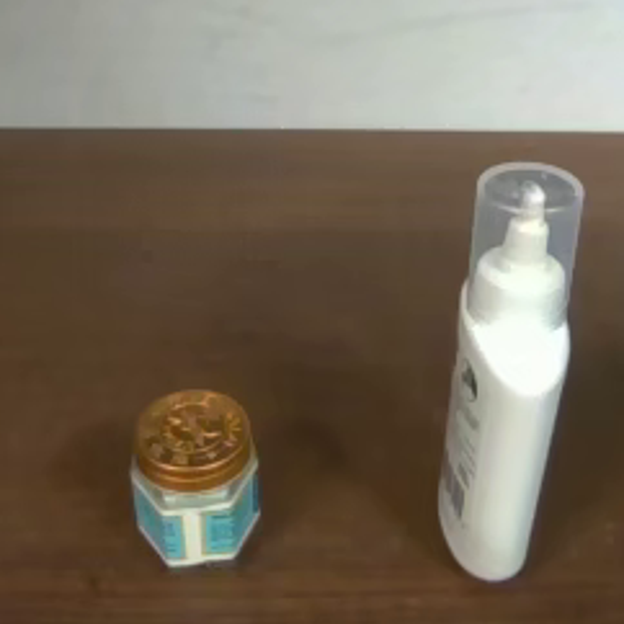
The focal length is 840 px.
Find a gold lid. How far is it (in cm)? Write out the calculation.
Position in the image: (194, 444)
Edges: (135, 440), (251, 440)
Apparent span = 251 - 135 = 116 px
Real span ≈ 3.8 cm
Depth = focal length * real span / apparent span = 840 * 3.8 / 116 = 27.5 cm
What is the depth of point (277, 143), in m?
0.61
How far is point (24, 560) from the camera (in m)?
0.29
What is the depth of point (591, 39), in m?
0.59
